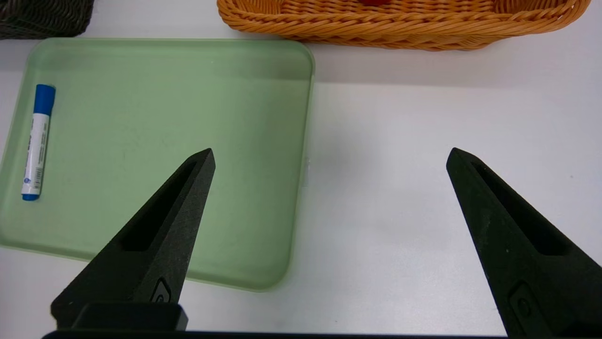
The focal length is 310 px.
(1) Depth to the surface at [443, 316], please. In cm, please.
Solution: Around 28.0 centimetres.
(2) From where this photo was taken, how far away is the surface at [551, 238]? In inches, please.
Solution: It's 2.9 inches away.
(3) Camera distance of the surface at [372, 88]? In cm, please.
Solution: 32.6 centimetres from the camera.
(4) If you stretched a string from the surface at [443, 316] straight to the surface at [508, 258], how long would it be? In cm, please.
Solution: I get 24.4 centimetres.
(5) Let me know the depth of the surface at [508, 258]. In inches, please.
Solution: That's 3.0 inches.
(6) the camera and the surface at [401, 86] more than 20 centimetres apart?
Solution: yep
